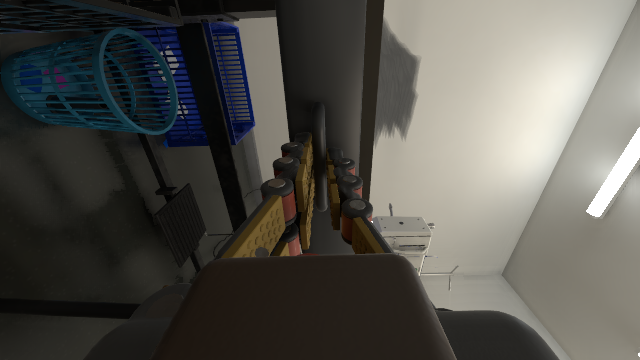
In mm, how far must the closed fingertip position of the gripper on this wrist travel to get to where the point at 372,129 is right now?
201

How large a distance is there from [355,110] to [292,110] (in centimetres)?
4.9

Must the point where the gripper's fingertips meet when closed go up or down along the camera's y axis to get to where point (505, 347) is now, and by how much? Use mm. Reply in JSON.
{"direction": "down", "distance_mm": 38}

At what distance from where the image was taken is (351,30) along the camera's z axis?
0.504ft

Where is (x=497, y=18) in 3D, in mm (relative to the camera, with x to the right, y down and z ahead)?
(1171, -1066, 1503)

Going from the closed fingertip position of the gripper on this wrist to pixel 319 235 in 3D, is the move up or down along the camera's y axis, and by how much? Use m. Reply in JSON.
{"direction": "down", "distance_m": 0.067}

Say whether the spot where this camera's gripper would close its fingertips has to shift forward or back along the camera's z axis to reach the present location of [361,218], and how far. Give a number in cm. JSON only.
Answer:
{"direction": "back", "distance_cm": 6.7}

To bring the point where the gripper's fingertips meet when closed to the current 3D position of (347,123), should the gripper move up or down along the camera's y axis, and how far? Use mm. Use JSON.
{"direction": "up", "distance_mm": 37}

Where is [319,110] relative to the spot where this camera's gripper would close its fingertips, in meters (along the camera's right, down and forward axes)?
(0.000, -0.039, -0.011)

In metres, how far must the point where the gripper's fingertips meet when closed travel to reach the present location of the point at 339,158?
0.018

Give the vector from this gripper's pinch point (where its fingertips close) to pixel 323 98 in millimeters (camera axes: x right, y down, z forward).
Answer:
(3, -54, 6)

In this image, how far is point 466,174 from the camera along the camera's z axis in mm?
2049

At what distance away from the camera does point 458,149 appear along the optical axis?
193.7 centimetres

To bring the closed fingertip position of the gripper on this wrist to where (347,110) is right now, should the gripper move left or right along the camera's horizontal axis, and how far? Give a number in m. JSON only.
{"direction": "right", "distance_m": 0.022}

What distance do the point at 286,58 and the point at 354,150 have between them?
8.7 cm

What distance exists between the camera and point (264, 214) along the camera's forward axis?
8.4cm

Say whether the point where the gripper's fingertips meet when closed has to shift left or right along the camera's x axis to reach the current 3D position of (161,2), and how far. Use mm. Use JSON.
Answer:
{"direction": "left", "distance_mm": 249}

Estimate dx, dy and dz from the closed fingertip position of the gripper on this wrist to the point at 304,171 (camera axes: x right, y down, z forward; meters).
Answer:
(-0.008, 0.004, -0.053)

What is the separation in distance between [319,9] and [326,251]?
0.706 ft

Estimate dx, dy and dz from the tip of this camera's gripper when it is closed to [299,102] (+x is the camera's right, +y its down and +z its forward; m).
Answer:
(-0.016, -0.051, 0.007)
